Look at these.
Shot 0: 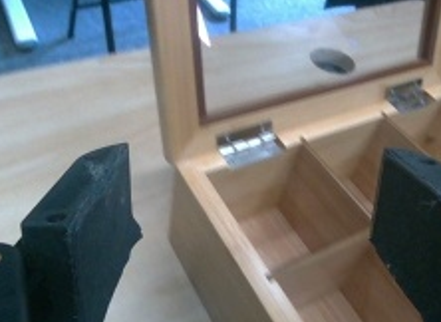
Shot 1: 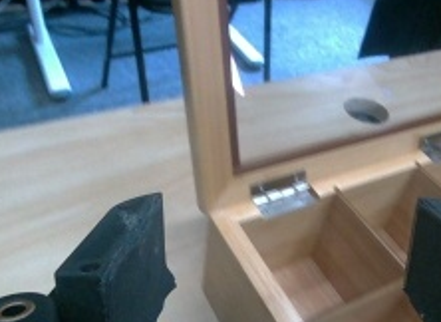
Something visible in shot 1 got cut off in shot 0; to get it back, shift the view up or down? Up.
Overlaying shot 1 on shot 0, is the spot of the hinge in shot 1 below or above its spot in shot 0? Below.
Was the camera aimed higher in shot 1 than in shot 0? Yes.
